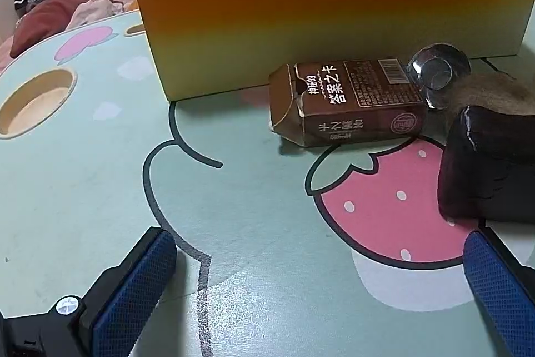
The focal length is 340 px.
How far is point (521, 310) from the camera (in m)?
0.067
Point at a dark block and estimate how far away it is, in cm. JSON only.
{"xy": [514, 172], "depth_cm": 9.8}
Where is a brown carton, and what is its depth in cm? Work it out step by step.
Position in the image: (348, 108)
Edges: (269, 107), (420, 96)
Apparent size = √((420 − 269)² + (107 − 96)²) = 151 px
True size ≈ 6.7 cm
Distance = focal length × true size ÷ apparent size = 340 × 6.7 ÷ 151 = 15.1 cm
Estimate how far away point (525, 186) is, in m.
0.101
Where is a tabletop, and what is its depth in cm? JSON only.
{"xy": [42, 207], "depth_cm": 11.9}
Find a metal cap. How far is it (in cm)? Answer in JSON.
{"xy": [437, 68], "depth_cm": 15.1}
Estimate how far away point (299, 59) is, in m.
0.171
